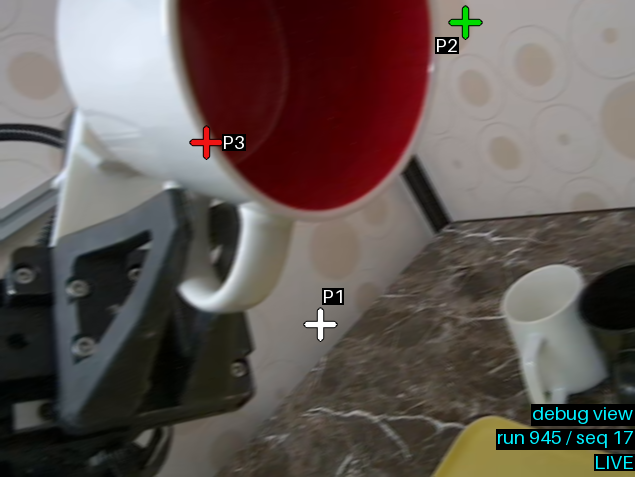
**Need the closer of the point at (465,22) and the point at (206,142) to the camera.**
point at (206,142)

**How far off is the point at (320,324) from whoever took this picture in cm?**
89.6

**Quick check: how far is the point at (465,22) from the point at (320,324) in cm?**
51.8

